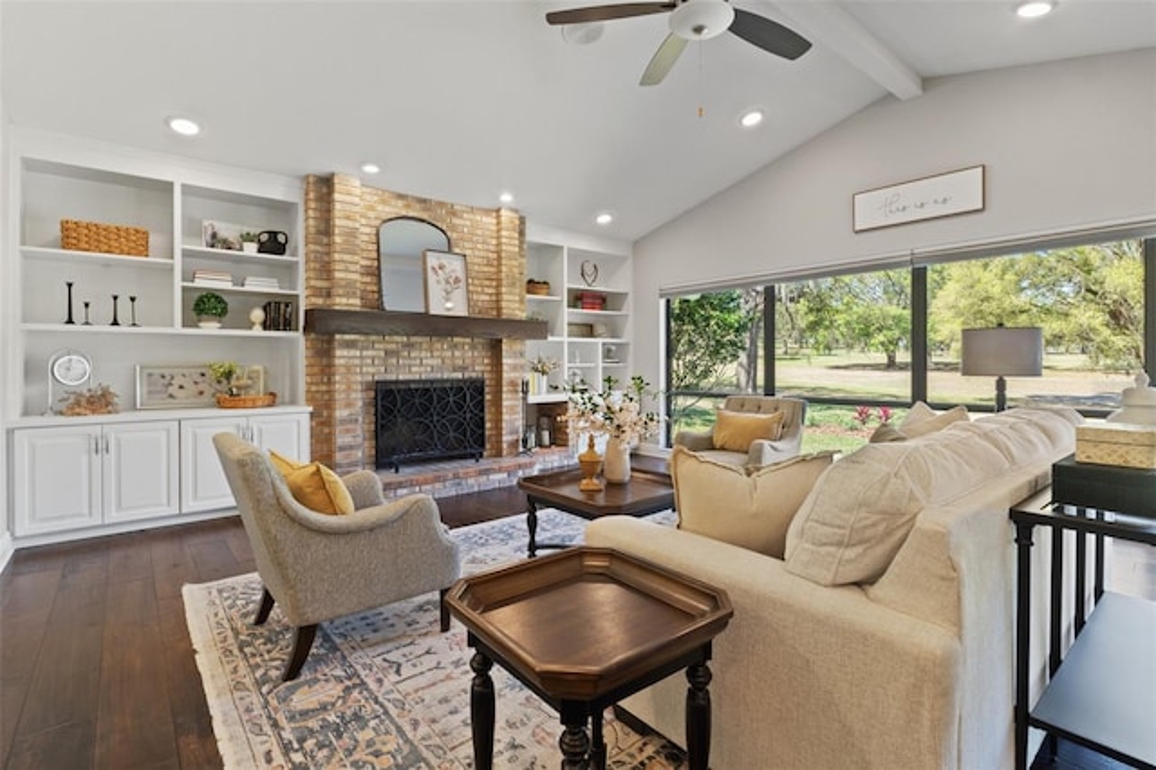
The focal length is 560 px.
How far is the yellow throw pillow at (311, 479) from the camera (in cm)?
227.5
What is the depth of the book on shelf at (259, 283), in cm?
460.9
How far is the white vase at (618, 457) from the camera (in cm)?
325.2
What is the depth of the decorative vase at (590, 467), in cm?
316.2
